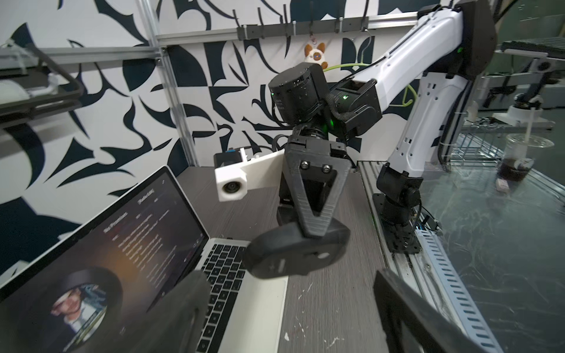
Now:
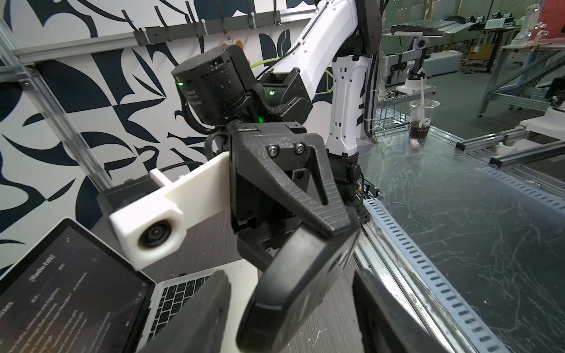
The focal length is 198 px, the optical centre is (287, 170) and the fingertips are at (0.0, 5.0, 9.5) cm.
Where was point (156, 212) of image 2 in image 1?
[233, 176]
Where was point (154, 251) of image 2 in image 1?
[229, 195]
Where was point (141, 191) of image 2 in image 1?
[232, 160]
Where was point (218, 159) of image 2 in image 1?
[277, 154]
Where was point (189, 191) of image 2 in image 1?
[255, 169]
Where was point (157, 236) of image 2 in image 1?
[232, 188]
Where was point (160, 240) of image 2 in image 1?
[233, 190]
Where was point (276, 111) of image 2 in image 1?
[341, 117]
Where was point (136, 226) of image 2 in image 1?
[223, 180]
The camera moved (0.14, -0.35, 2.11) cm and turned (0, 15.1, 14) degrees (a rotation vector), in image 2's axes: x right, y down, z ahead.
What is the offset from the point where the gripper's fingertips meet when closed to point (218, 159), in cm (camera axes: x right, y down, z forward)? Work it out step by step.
Match in image 1: (277, 154)
Lens distortion: small
Without the rotation = (277, 154) rotated by (0, -15.1, -14) degrees = (219, 163)
Parallax in y = 163 − 159 = 4 px, too small to triangulate
Depth by eye ≈ 14.3 cm
Right of the camera = (x − centre x) × depth ÷ focal length = (218 − 287) × 14.3 ÷ 198 = -5.0 cm
Down from the camera = (y − centre y) × depth ÷ focal length = (159 − 170) × 14.3 ÷ 198 = -0.8 cm
Offset = (right, down, depth) − fingertips = (-5.0, -0.8, 14.3) − (0.0, 5.0, 9.5) = (-5.0, -5.8, 4.8) cm
Is that point where the fingertips would close? no
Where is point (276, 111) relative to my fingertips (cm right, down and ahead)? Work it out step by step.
Match in image 1: (341, 117)
Lens distortion: small
Without the rotation = (341, 117) rotated by (0, -15.1, -14) degrees = (274, 114)
Parallax in y = 114 − 111 = 3 px, too small to triangulate
Depth by eye ≈ 23.1 cm
Right of the camera ≈ -1.3 cm
Down from the camera ≈ -6.5 cm
Offset = (right, down, depth) − fingertips = (-1.3, -6.5, 23.1) − (0.0, 5.0, 9.5) = (-1.3, -11.5, 13.6) cm
Is that point where the fingertips would close? no
